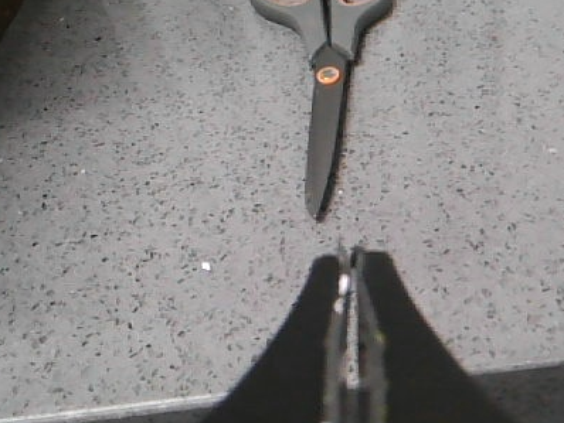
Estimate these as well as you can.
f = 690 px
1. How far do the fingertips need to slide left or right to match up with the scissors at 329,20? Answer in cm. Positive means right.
-0.9
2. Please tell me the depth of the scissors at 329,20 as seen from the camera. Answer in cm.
36.5
